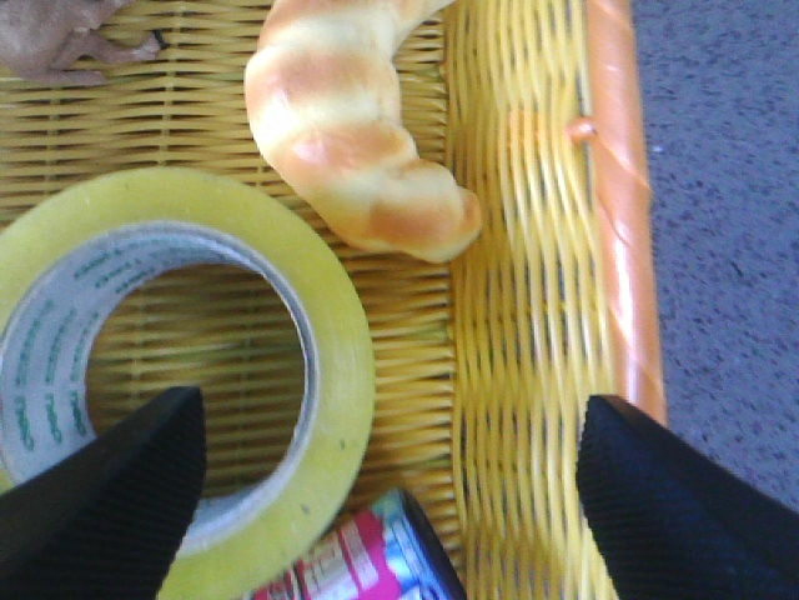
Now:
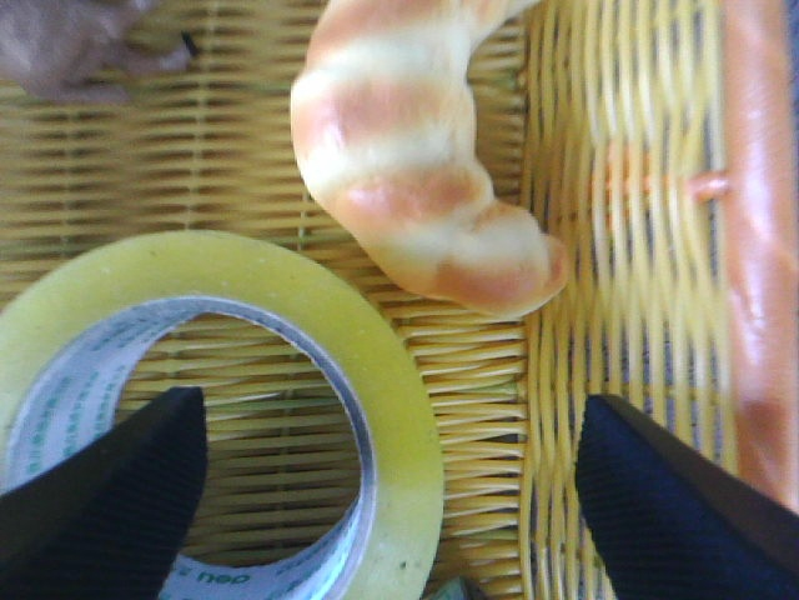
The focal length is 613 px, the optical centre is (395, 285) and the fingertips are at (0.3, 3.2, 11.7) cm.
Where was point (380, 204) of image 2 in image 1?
[319, 155]
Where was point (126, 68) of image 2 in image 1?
[104, 57]
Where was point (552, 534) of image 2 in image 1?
[479, 453]
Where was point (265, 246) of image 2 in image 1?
[222, 180]
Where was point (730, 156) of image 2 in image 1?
[595, 102]
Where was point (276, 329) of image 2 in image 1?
[231, 248]
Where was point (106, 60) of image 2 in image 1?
[86, 50]
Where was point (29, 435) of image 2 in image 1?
[17, 348]
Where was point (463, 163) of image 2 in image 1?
[389, 122]
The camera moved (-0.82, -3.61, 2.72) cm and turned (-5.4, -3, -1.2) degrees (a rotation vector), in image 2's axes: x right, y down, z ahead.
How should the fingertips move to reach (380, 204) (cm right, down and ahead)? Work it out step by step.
Same point in image 1: (319, 155)
Lens distortion: small
With the camera's turn undone = (319, 155) rotated by (5.4, 3, 1.2) degrees = (353, 93)
Disparity in y = 93 - 204 = -111 px
Pixels from centre = 93 - 285 = -192 px
Depth = (focal length × move down - pixels from centre × move ahead) / disparity = (613 × (-3.61) - (-192) × 2.72) / (-111) = (-2212.93 - (-522.24)) / (-111) = -1690.69 / (-111) = 15.2 cm
Right of the camera = (x - centre x) × depth / focal length = (380 - 395) × 15.2 / 613 = -0.4 cm
Down from the camera = (y - centre y) × depth / focal length = (204 - 285) × 15.2 / 613 = -2.0 cm
From the fingertips = (right, down, depth) - fingertips = (-0.4, -2.0, 15.2) - (0.3, 3.2, 11.7) = (-0.7, -5.2, 3.5) cm
Between the fingers? no
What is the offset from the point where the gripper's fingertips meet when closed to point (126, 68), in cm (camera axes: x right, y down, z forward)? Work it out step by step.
Same point in image 1: (104, 57)
Lens distortion: small
With the camera's turn undone = (104, 57) rotated by (5.4, 3, 1.2) degrees = (137, -11)
Disparity in y = -11 - 68 = -79 px
Pixels from centre = -11 - 285 = -296 px
Depth = (focal length × move down - pixels from centre × move ahead) / disparity = (613 × (-3.61) - (-296) × 2.72) / (-79) = (-2212.93 - (-805.12)) / (-79) = -1407.81 / (-79) = 17.8 cm
Right of the camera = (x - centre x) × depth / focal length = (126 - 395) × 17.8 / 613 = -7.8 cm
Down from the camera = (y - centre y) × depth / focal length = (68 - 285) × 17.8 / 613 = -6.3 cm
From the fingertips = (right, down, depth) - fingertips = (-7.8, -6.3, 17.8) - (0.3, 3.2, 11.7) = (-8.1, -9.5, 6.1) cm
Between the fingers? no
